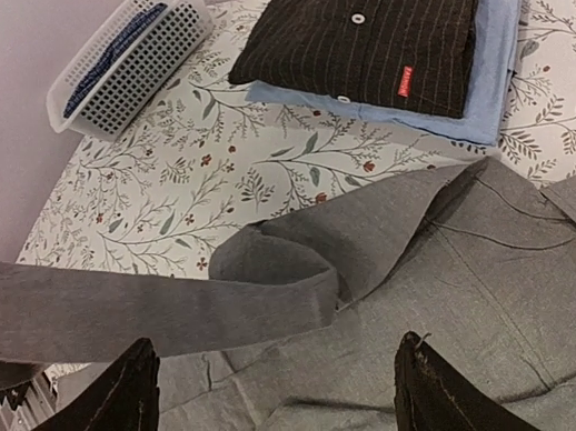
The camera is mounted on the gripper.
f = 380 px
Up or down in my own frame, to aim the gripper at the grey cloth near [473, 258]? Down
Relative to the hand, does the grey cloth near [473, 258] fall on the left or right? Right
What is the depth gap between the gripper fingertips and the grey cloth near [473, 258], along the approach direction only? 12.9 cm
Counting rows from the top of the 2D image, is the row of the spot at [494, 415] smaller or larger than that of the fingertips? Larger
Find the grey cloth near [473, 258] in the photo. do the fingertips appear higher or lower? Lower
